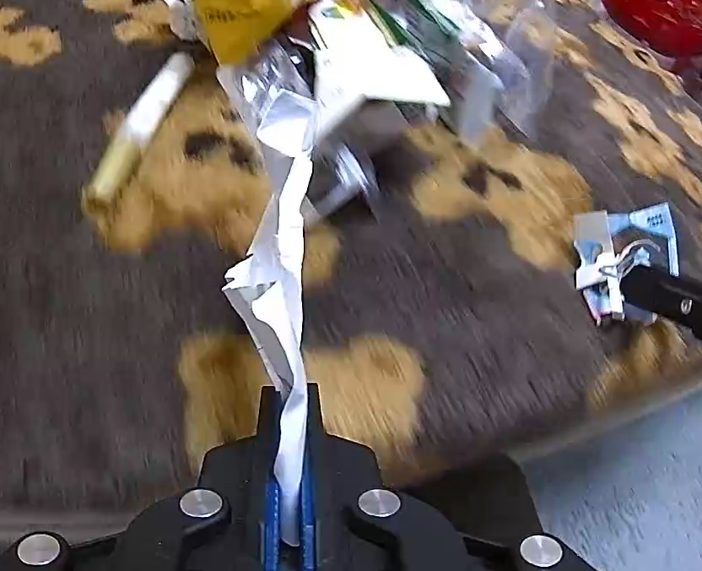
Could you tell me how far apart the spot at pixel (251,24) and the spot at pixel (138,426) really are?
approx. 0.177 m

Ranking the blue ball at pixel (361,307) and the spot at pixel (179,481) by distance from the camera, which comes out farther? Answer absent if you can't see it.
absent

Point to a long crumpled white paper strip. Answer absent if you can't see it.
(280,268)

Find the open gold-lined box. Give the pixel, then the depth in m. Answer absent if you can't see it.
absent

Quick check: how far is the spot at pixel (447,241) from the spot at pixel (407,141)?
approx. 0.062 m

